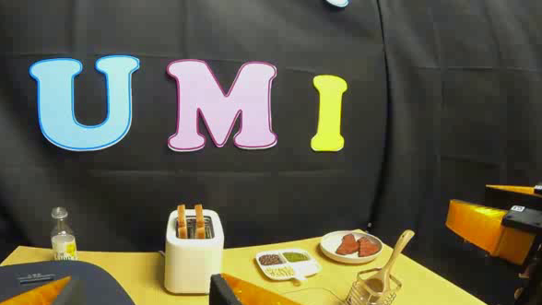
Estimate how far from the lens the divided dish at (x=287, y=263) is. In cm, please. Roughly 76.5 cm.
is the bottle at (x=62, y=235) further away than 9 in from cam Yes.
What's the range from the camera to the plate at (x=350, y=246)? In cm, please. Roughly 85.1 cm.
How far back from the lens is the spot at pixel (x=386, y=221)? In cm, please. Roughly 108.4 cm.
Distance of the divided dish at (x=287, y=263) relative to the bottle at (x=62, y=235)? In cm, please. Roughly 59.8 cm.
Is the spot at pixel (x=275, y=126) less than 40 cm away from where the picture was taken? No.
